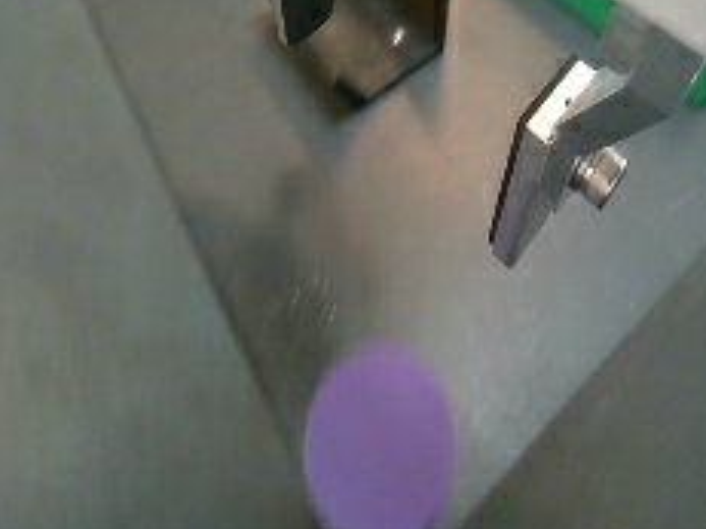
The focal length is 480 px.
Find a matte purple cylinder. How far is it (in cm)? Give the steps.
Pixel: (380, 438)
Opposite edges: (307, 467), (453, 467)
Size in pixels = 453 - 307 = 146 px
Actual size ≈ 4.7 cm
Depth = focal length * actual size / size in pixels = 480 * 4.7 / 146 = 15.5 cm
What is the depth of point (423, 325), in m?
0.283
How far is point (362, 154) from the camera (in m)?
0.343
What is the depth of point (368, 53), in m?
0.379
